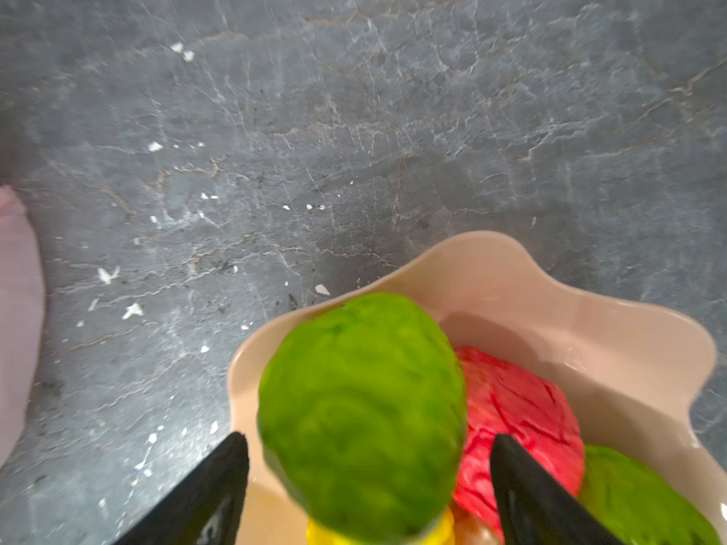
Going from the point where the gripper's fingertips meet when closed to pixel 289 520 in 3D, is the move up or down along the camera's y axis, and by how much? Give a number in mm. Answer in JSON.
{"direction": "down", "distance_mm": 66}

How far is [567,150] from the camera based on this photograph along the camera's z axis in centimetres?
18.2

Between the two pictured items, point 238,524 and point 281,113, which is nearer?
point 238,524

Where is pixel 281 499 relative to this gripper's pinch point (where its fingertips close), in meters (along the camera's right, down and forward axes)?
(-0.046, 0.057, 0.062)

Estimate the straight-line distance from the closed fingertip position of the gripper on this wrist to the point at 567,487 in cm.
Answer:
8.0

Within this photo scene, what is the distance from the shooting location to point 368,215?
7.21 inches

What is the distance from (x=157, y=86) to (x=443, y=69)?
16.6 centimetres

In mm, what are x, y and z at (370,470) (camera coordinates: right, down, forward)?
(2, 49, 81)

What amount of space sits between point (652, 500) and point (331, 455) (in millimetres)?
135

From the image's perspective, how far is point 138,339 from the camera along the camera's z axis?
0.609ft

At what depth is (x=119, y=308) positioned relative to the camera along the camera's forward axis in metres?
0.18

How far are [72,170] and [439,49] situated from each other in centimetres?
22.1

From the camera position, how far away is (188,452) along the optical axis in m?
0.19

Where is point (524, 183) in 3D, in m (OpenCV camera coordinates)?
(0.099, -0.051, 0.183)

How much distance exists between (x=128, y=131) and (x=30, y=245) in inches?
3.25

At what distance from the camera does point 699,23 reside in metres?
0.18

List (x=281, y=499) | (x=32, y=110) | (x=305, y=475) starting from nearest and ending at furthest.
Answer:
(x=305, y=475) < (x=281, y=499) < (x=32, y=110)

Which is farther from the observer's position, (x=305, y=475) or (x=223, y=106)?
(x=223, y=106)

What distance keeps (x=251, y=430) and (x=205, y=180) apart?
130 mm

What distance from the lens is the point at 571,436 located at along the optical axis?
11.7cm

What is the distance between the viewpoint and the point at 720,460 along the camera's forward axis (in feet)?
0.63

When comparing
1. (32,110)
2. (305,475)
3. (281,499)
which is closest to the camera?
(305,475)

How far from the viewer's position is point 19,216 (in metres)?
0.18

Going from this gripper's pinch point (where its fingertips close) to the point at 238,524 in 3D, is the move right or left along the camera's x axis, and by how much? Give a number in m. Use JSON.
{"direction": "left", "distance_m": 0.040}

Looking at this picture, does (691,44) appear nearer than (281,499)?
No

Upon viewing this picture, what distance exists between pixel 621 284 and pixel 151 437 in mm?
302

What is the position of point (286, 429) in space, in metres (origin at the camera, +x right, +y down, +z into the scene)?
(-0.022, 0.042, 0.089)
